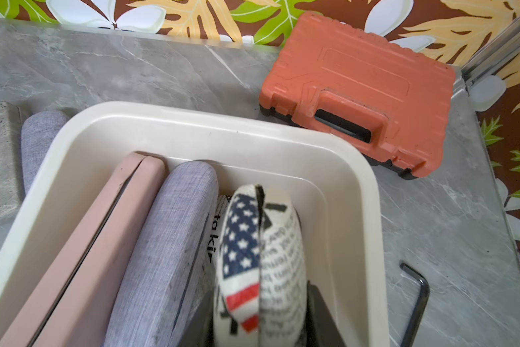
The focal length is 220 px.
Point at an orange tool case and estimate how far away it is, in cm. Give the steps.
Pixel: (347, 85)
Edge pixels: (278, 57), (445, 130)
Apparent size = √((445 − 278)² + (130 − 57)²) = 182 px
Actual size ≈ 25.9 cm
Depth = focal length × actual size / apparent size = 220 × 25.9 / 182 = 31.3 cm
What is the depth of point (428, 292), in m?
0.293
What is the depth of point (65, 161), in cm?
15.3
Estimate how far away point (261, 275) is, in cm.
7.3
